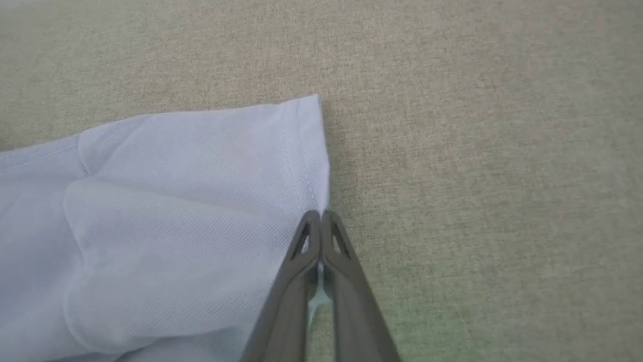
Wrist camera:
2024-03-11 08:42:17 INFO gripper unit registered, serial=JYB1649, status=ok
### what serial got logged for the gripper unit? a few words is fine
JYB1649

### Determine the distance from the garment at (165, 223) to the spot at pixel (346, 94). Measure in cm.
10.3 centimeters

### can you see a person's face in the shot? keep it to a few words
no, no face visible

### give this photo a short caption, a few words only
gripper at the edge of pale cloth

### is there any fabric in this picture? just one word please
yes

